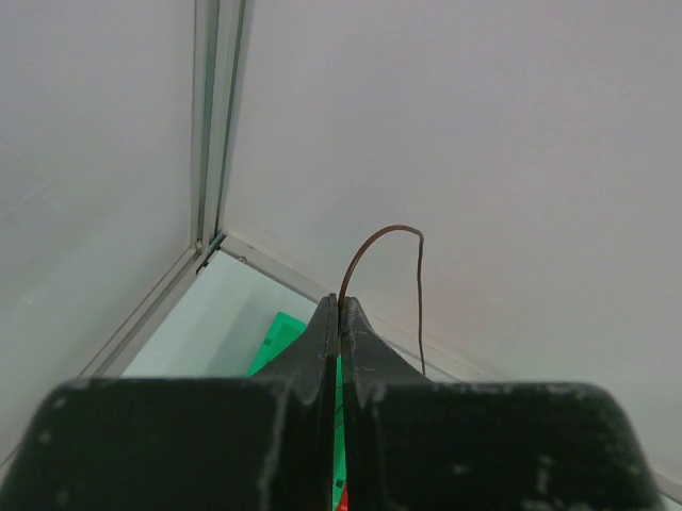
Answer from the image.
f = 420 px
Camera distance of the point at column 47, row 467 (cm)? 3.1 cm
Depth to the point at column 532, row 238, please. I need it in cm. 36.6 cm
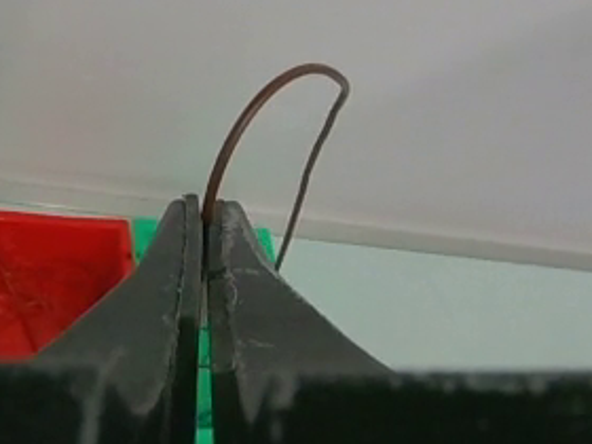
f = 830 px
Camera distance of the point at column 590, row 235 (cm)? 95.3 cm
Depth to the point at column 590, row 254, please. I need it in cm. 97.2 cm
